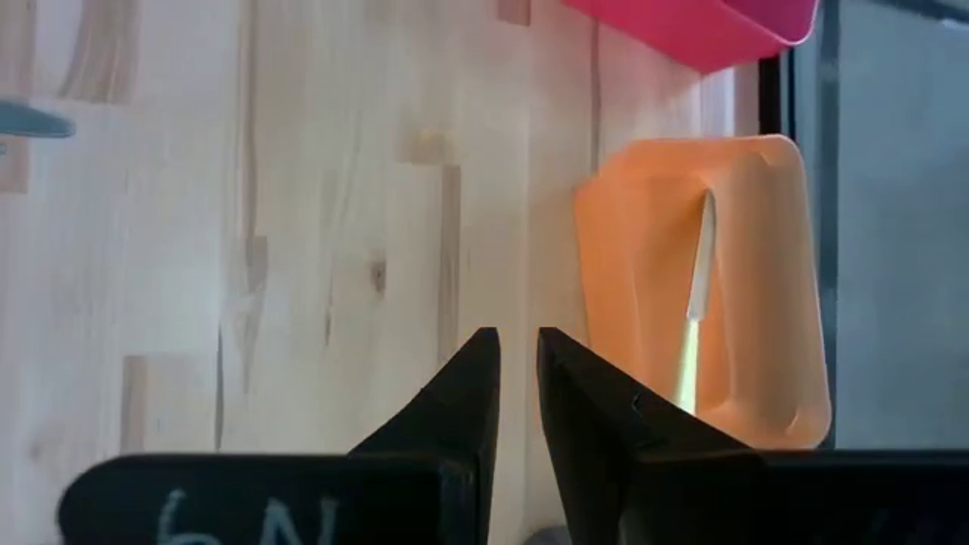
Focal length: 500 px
With respect to the gripper tips, the lateral displacement of the orange bin seen at [759, 273] is 17.5 cm right.
From the hand's current position, the yellow-handled utensil seen at [697, 295] is to the right.
Looking down the gripper's axis, the fingertips are behind the orange bin seen at [759, 273] by 21.4 cm.
Looking down the gripper's axis, the fingertips are behind the yellow-handled utensil seen at [697, 295] by 19.0 cm.
